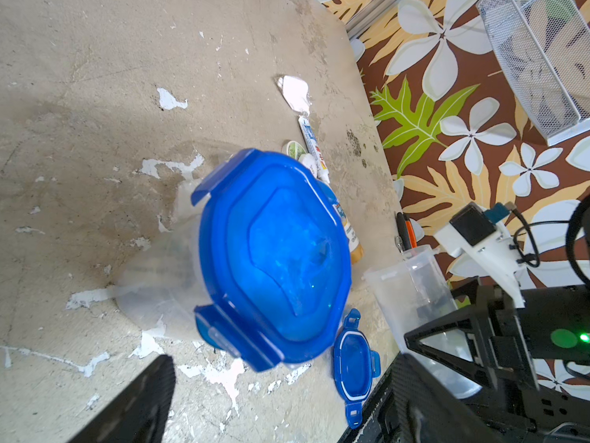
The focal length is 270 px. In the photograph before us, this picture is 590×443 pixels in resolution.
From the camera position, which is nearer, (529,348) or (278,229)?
(278,229)

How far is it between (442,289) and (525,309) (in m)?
0.068

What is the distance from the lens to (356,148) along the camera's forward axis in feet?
1.811

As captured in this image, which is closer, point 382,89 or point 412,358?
point 412,358

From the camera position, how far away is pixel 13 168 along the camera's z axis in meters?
0.162

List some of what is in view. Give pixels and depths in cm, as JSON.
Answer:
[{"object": "blue lid", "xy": [272, 255], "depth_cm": 10.3}]

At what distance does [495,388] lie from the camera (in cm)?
23.6

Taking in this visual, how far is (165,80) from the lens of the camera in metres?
0.259

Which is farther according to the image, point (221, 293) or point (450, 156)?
point (450, 156)

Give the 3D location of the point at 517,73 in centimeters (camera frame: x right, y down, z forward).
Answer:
(41.1, -25.6, 49.9)

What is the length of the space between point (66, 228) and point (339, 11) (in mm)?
775

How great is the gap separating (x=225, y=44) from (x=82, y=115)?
0.209 metres

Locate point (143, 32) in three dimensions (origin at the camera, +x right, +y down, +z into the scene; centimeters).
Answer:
(-14.8, -17.2, 25.4)

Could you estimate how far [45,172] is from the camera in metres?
0.174

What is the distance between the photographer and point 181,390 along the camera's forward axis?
0.203 metres

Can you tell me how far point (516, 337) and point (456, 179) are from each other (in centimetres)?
49.9

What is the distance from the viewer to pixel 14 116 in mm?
169

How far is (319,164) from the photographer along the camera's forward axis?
42.4 centimetres
